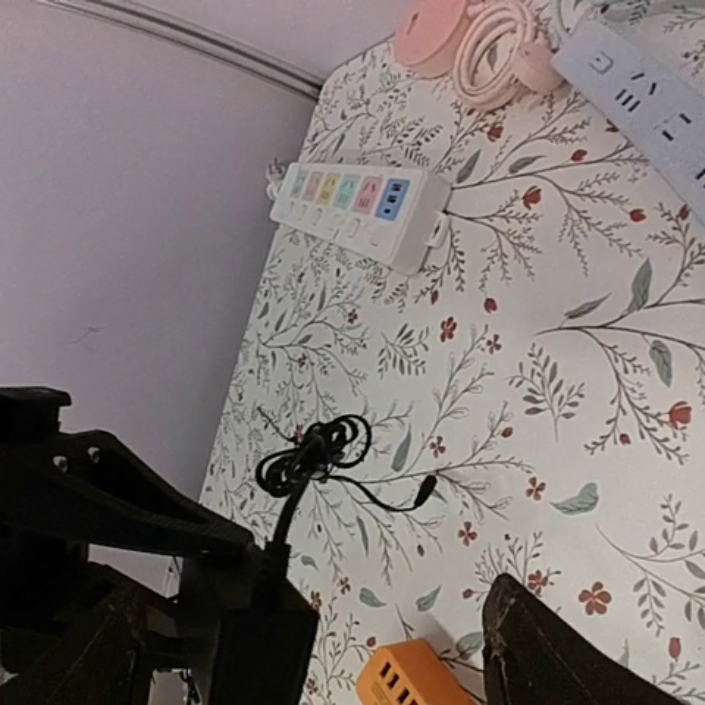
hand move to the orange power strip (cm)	5.4 to the right, 18.1 down, 7.8 forward
